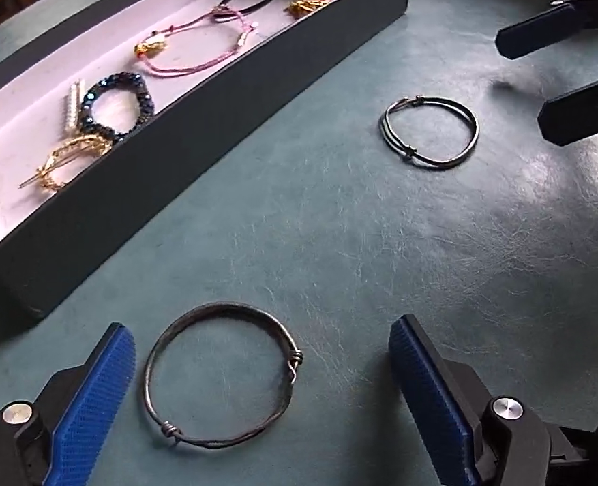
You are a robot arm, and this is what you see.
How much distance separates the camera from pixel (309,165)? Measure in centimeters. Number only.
17.7

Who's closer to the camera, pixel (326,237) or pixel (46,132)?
pixel (326,237)

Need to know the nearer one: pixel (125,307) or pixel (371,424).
pixel (371,424)

